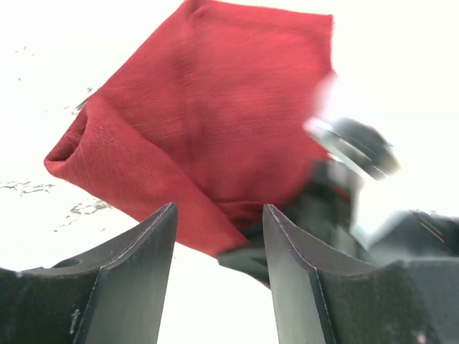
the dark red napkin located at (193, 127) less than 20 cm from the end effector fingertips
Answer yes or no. Yes
